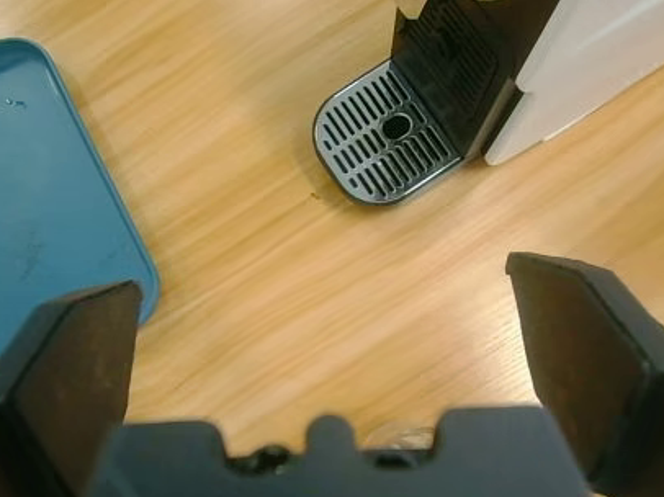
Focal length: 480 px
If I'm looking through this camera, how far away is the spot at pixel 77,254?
Looks like 34.0 centimeters.

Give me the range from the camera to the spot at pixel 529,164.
34.9 centimeters.

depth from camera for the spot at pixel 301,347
32.2 centimeters or so.

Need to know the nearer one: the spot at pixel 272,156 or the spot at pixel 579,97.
The spot at pixel 579,97.

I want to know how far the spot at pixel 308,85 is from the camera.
That's 36.8 centimeters.

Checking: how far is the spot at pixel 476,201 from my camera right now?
Estimated at 34.3 centimeters.

